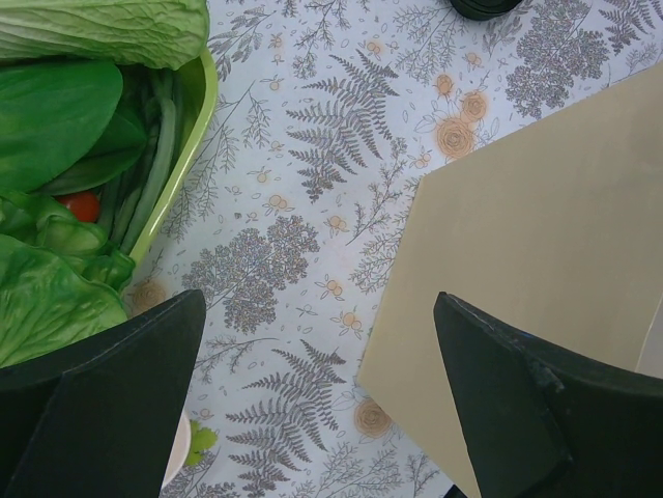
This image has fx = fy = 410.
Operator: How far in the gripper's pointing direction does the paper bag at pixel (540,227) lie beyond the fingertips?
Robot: 6.3 cm
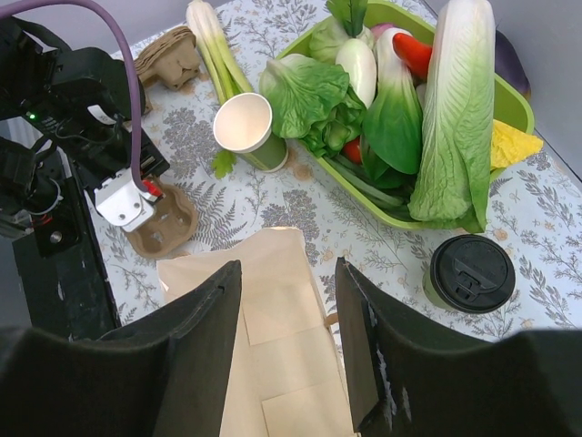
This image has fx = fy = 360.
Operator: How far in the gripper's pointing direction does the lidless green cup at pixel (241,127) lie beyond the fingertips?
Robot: 34.3 cm
